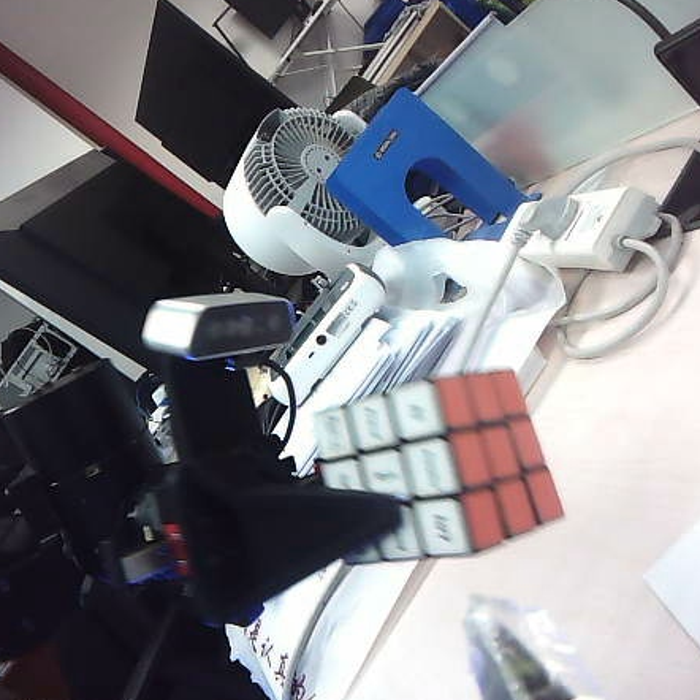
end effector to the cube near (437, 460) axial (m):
0.120
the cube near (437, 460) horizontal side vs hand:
right
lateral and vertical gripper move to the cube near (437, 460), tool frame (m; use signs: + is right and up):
(0.060, -0.070)
